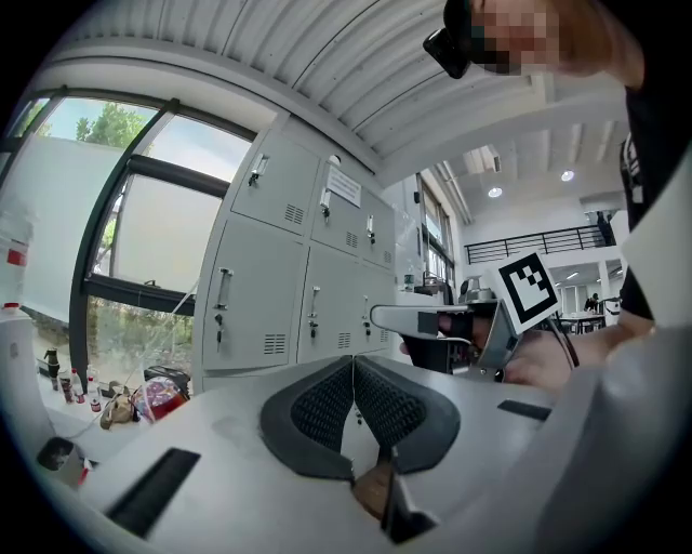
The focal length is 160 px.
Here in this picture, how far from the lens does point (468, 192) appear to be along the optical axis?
464.5cm

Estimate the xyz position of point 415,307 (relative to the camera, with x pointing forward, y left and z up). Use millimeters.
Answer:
(152, -65, -30)

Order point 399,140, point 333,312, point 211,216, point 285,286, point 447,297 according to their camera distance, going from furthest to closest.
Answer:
point 447,297
point 399,140
point 211,216
point 333,312
point 285,286

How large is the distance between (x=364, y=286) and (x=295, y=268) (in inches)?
13.95

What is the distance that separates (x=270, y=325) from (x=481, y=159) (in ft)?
19.669

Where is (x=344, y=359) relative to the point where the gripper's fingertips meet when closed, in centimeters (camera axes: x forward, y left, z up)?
(-1.0, 1.1, -0.1)

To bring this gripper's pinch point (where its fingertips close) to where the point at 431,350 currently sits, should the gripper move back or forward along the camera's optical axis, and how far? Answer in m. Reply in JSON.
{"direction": "forward", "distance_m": 0.066}

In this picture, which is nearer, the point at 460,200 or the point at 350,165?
the point at 350,165

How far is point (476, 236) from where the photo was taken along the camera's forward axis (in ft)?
16.945

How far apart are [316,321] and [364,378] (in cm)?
51.5

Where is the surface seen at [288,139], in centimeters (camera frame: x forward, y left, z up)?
(55.1, 25.8, 58.7)

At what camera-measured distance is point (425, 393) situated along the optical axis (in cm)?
5.8

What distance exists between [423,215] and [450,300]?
2.072 m

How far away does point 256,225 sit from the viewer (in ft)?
1.512

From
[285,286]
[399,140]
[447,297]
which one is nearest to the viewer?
[285,286]

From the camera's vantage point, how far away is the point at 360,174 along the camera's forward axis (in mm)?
1606

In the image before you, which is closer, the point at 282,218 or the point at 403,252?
the point at 282,218

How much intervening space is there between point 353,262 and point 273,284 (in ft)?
1.216

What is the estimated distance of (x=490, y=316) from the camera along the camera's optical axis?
118 mm

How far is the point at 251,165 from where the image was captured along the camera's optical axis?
0.453 metres

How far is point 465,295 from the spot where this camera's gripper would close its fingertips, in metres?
0.147

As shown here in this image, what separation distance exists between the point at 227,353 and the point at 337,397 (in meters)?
0.445

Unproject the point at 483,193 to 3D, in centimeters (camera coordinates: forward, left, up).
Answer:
(443.6, -475.4, 296.1)

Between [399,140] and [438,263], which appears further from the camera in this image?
[438,263]

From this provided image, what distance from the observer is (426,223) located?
136.55 inches

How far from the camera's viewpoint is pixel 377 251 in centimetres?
87.9

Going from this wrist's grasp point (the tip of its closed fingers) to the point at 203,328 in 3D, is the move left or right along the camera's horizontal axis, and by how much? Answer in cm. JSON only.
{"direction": "left", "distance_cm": 37.7}
